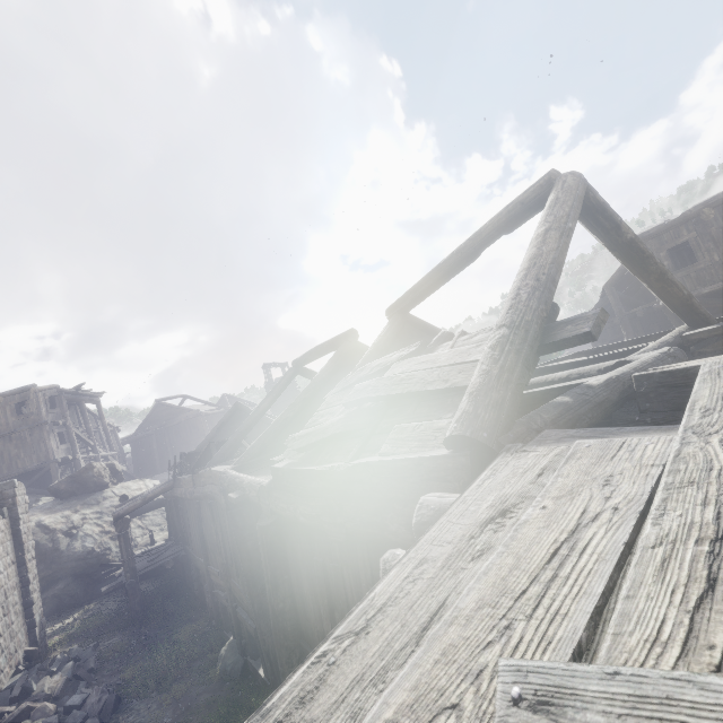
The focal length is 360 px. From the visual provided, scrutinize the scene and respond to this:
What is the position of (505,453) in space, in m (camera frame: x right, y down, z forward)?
(0.96, 0.61, 2.40)

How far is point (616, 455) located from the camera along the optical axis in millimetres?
1752

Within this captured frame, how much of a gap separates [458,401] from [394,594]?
2380 millimetres

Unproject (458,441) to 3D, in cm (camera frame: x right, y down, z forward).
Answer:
(74, 61, 278)

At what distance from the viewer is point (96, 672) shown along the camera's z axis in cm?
1108

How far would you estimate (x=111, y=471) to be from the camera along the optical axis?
2480cm

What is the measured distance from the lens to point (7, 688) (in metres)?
9.91

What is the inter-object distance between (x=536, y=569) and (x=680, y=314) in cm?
885

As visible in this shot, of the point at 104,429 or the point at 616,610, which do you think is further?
the point at 104,429

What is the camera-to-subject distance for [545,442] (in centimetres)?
234

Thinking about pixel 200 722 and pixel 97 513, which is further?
pixel 97 513

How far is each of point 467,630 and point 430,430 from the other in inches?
91.2

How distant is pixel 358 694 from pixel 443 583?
0.50 meters

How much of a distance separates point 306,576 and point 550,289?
5.20 meters

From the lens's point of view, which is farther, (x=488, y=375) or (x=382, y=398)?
(x=382, y=398)

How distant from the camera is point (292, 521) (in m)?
5.46

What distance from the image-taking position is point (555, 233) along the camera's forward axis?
14.5 ft

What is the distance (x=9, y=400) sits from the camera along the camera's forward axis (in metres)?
26.1

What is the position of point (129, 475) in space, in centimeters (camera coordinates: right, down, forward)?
(-2155, 1054, 3356)

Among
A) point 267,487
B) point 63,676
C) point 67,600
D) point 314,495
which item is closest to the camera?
point 314,495

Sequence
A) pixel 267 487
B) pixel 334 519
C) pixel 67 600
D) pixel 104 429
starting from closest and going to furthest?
pixel 334 519
pixel 267 487
pixel 67 600
pixel 104 429

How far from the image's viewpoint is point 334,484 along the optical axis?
4398 millimetres

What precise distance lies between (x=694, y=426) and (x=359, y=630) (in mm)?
1678
